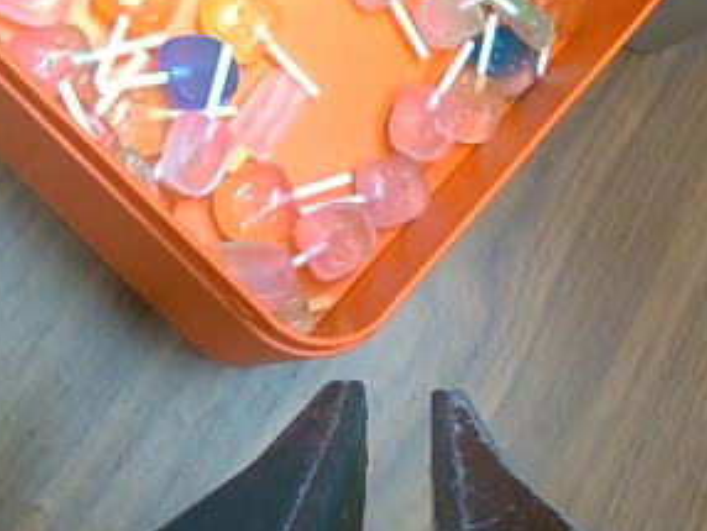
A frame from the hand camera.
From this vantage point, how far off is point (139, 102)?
I'd estimate 25.8 centimetres.
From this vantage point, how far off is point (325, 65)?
I'd estimate 28.9 centimetres.
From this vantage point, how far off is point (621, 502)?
I'd estimate 31.5 centimetres.
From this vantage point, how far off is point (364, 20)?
I'd estimate 29.7 centimetres.
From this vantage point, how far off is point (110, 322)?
I'd estimate 25.7 centimetres.
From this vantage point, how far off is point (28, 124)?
I'd estimate 21.3 centimetres.
